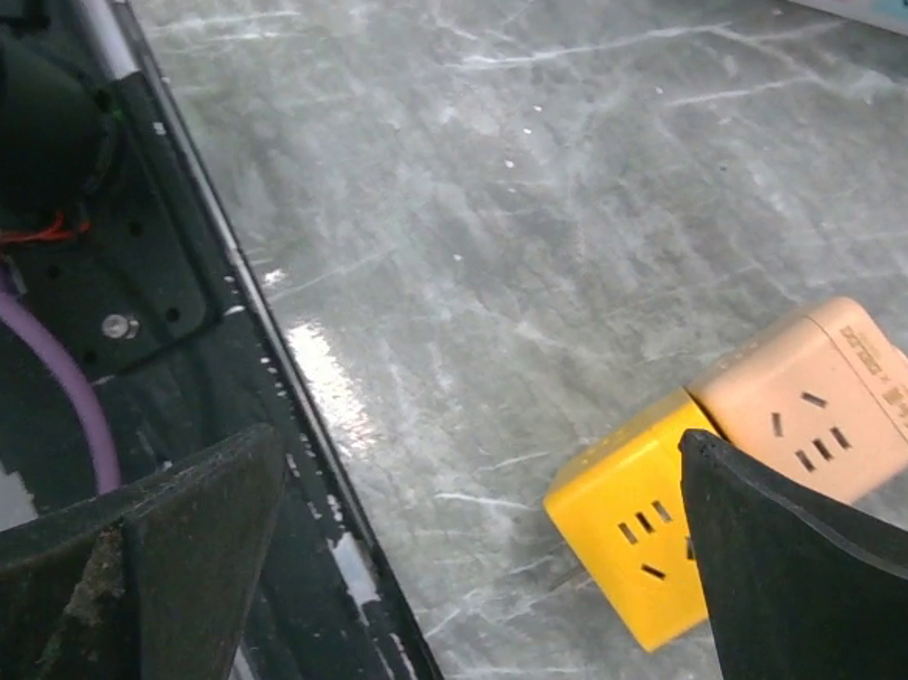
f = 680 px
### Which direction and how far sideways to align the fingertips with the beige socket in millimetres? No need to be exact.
103 millimetres to the right

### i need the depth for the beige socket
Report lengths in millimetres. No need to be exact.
210 millimetres

